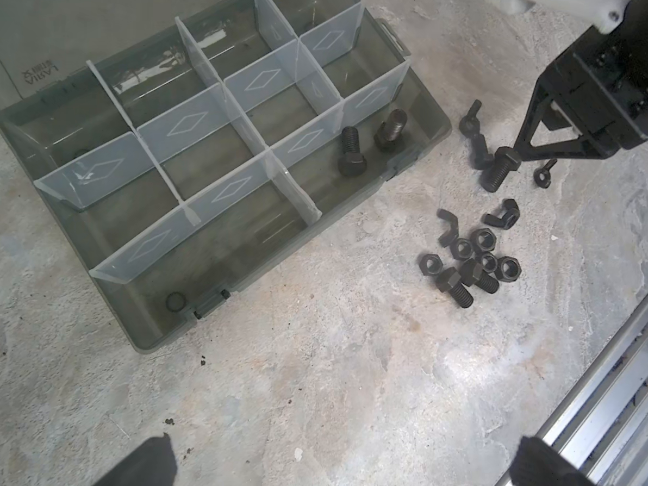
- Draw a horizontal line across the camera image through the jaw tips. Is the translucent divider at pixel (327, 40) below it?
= no
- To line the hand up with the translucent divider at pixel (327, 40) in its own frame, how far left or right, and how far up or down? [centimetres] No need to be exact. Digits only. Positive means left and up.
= (+2, +9)
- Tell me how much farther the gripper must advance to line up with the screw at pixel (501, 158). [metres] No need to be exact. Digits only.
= 0.29
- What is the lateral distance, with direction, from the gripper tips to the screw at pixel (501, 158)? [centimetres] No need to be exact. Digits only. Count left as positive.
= -15
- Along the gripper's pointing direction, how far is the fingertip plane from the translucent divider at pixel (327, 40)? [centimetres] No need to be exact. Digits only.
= 31
